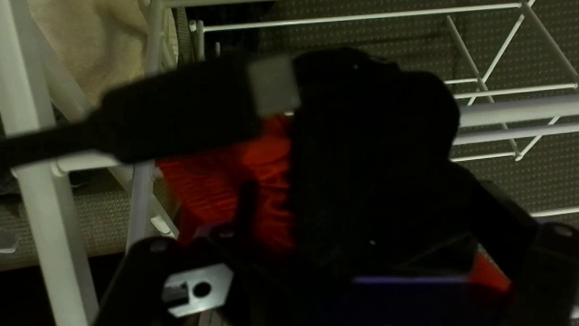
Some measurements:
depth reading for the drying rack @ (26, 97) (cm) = 14.8
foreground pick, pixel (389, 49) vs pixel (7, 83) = pixel (7, 83)
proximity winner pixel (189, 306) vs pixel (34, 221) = pixel (189, 306)
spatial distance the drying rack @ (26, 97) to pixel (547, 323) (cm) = 17.7
